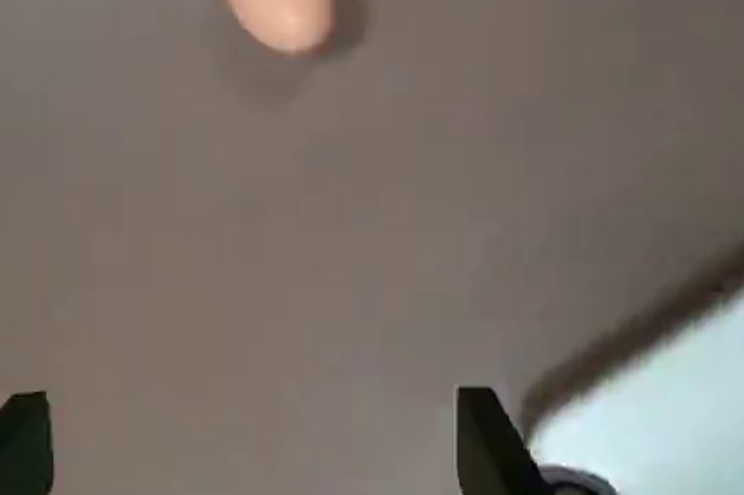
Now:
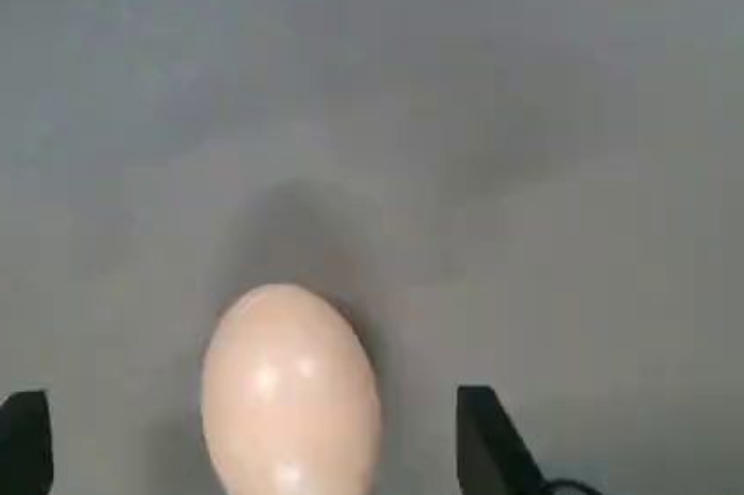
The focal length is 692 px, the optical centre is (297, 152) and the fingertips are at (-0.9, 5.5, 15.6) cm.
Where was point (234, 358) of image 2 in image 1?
out of view
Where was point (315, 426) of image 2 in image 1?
out of view
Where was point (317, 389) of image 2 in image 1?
out of view
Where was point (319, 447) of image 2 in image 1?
[300, 3]
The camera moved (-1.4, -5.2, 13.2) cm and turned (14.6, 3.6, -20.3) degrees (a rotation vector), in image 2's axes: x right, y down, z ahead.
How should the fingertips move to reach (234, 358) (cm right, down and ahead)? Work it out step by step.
In image 1: out of view, so can't triangulate
Depth ≈ 15.2 cm
Right of the camera = (x − centre x) × depth / focal length = (234 − 297) × 15.2 / 692 = -1.4 cm
Down from the camera = (y − centre y) × depth / focal length = (358 − 152) × 15.2 / 692 = 4.5 cm
From the fingertips = (right, down, depth) − fingertips = (-1.4, 4.5, 15.2) − (-0.9, 5.5, 15.6) = (-0.5, -1.0, -0.4) cm
Between the fingers? yes
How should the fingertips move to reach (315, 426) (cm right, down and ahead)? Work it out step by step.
In image 1: out of view, so can't triangulate
Depth ≈ 14.4 cm
Right of the camera = (x − centre x) × depth / focal length = (315 − 297) × 14.4 / 692 = 0.4 cm
Down from the camera = (y − centre y) × depth / focal length = (426 − 152) × 14.4 / 692 = 5.7 cm
From the fingertips = (right, down, depth) − fingertips = (0.4, 5.7, 14.4) − (-0.9, 5.5, 15.6) = (1.3, 0.2, -1.2) cm
Between the fingers? yes
